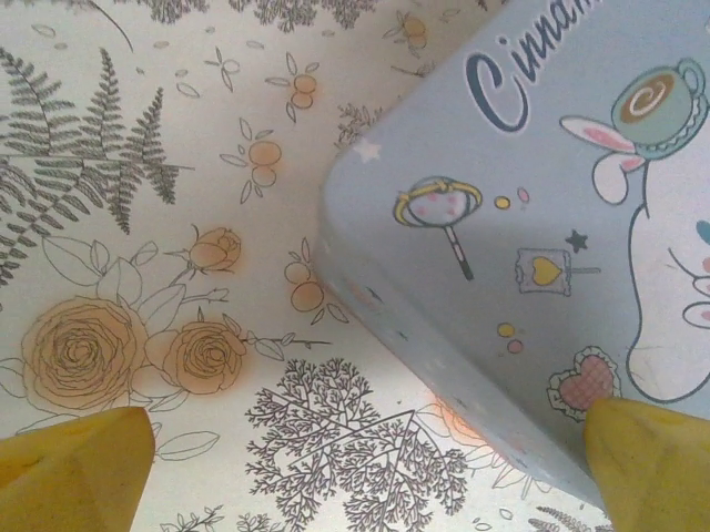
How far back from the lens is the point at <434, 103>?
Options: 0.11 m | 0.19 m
0.11 m
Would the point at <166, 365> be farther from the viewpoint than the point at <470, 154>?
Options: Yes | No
Yes
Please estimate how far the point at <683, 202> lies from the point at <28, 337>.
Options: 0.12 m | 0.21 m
0.21 m
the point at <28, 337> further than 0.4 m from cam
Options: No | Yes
No
